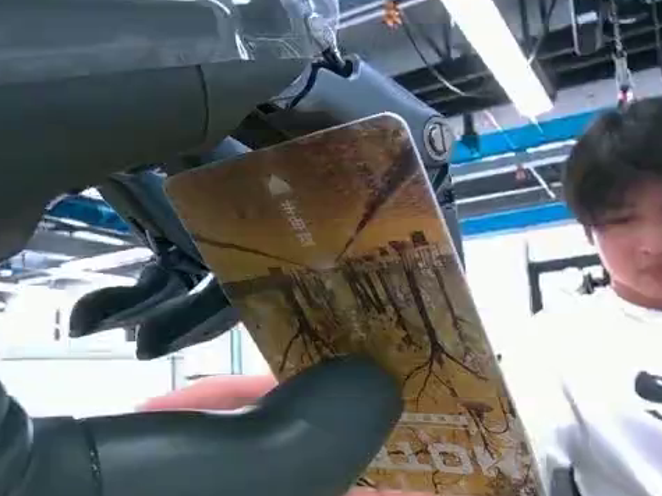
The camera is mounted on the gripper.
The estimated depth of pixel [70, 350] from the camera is 56.7 centimetres.
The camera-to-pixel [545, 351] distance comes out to 70.4 centimetres.
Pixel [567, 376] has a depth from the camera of 67.9 centimetres.
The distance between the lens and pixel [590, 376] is 66.7 centimetres.
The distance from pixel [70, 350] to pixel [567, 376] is 53.1 centimetres.
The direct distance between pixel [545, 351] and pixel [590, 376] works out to 6.1 centimetres.
